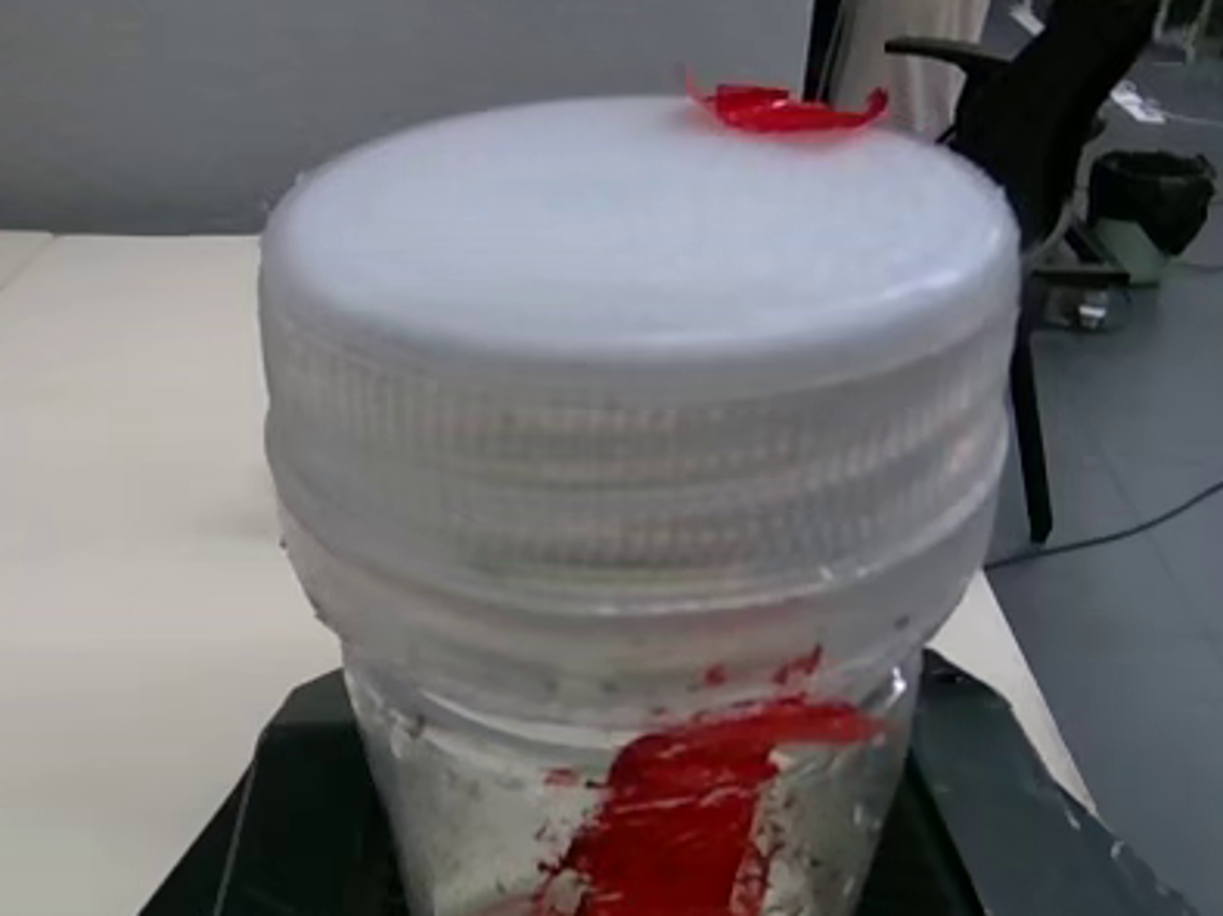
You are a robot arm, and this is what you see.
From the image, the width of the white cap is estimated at 35 mm.
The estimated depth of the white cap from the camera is 52 mm.
